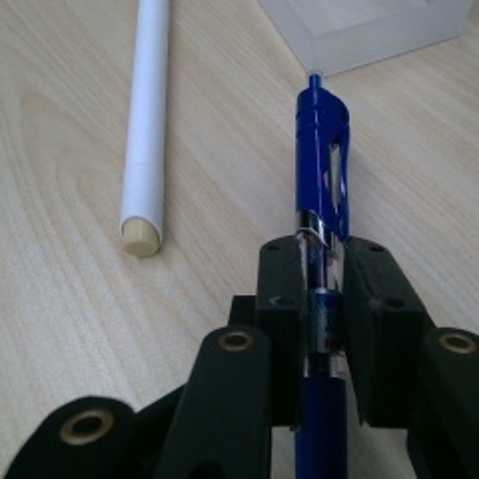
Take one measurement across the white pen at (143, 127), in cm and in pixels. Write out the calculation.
True size ≈ 1.2 cm
Endpoints: (129, 127), (165, 128)
Size in pixels = sqrt((165 - 129)^2 + (128 - 127)^2) = 36 px
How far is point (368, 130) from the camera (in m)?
0.16
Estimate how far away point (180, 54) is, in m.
0.18
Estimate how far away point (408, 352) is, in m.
0.07
